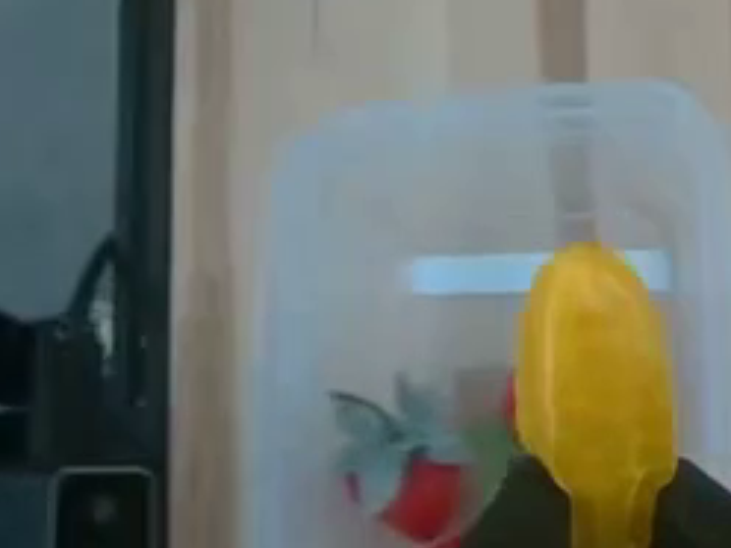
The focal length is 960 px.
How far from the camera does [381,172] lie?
0.990ft

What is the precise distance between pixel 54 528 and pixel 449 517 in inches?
4.16

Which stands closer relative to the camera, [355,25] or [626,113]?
[626,113]

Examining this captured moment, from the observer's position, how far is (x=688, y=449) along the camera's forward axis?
254mm

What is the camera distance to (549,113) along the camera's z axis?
285 millimetres

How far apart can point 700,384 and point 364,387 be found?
0.328 feet

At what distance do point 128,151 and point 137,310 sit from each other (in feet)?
0.18

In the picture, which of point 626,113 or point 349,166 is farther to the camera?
point 349,166

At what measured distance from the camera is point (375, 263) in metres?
0.30

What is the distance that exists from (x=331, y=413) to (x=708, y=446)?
0.370 feet

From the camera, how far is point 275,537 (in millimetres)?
295

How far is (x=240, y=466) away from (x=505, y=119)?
134 millimetres

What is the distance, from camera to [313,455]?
0.966 ft

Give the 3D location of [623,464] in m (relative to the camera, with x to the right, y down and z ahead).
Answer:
(0.026, 0.019, 0.094)

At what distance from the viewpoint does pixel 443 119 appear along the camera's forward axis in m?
0.30

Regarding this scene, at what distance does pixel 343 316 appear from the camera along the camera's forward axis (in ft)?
0.98

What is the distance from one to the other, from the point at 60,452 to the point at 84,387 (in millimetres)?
23

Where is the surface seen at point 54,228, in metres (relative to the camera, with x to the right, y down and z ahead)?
(-0.315, -0.045, 1.049)

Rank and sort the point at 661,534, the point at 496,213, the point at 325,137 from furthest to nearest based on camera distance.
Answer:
the point at 325,137, the point at 496,213, the point at 661,534

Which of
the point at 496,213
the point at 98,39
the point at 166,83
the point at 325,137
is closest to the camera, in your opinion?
the point at 496,213

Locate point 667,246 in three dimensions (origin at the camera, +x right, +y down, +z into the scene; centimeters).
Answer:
(8.6, -0.8, 26.5)

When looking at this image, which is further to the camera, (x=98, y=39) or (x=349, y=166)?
(x=98, y=39)

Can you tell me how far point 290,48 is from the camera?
321 millimetres
